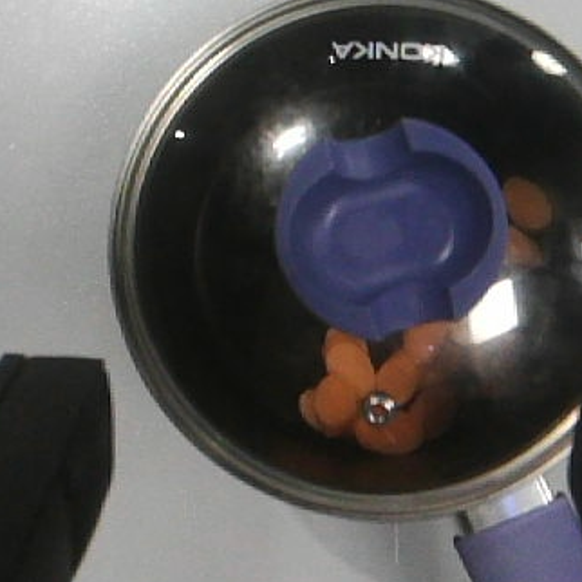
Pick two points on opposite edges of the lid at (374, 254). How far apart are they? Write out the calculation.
Real span ≈ 17.1 cm
Edge pixels: (224, 464), (538, 28)
Span in pixels = √((538 - 224)² + (464 - 28)²) = 537 px
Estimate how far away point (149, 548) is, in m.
0.36
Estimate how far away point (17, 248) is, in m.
0.37
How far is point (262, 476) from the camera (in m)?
0.28
